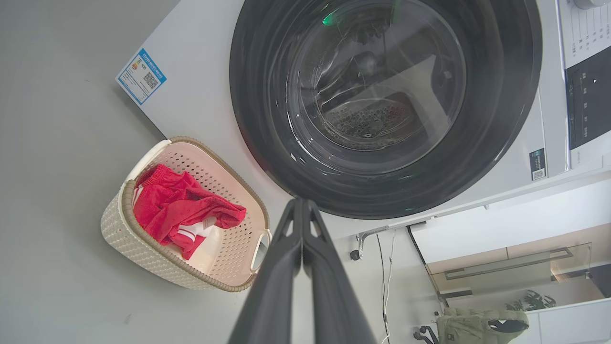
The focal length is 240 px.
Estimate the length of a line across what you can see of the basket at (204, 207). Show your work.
Real size ≈ 23.3 cm
Opposite edges: (159, 276), (230, 168)
Size in the image = √((230 - 159)² + (276 - 168)²) = 129 px
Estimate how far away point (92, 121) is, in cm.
44.8
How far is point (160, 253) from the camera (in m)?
0.320
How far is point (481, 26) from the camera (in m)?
0.300
